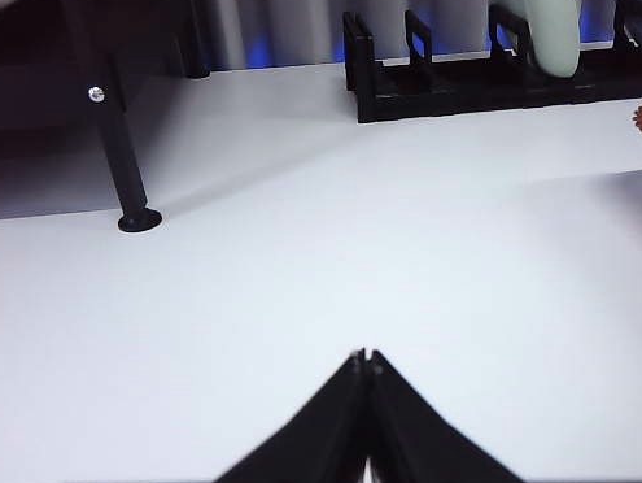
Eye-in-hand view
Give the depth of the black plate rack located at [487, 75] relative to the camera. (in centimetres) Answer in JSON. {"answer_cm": 59.9}
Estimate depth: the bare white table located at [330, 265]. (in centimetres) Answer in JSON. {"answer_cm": 35.9}
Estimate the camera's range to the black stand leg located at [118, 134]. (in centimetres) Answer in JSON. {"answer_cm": 38.0}
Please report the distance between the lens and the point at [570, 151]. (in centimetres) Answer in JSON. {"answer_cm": 47.3}
